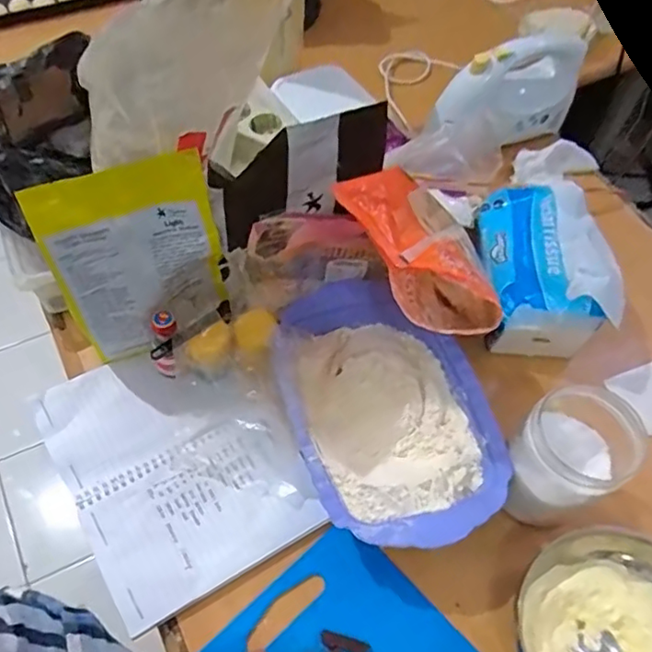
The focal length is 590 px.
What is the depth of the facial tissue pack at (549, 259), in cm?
65.1
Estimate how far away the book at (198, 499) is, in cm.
57.9
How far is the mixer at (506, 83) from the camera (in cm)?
77.9
